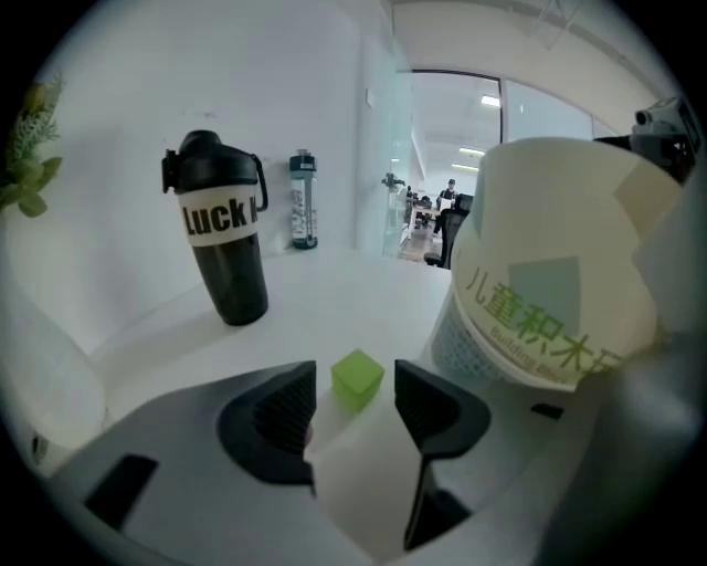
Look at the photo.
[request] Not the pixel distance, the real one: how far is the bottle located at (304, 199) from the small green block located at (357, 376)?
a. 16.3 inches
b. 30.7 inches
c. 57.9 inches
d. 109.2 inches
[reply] a.
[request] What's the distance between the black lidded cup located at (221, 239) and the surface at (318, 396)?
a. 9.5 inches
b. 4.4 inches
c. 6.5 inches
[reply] c.
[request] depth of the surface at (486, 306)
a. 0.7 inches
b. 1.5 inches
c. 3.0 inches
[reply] c.
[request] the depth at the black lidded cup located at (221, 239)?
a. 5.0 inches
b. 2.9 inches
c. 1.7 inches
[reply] a.
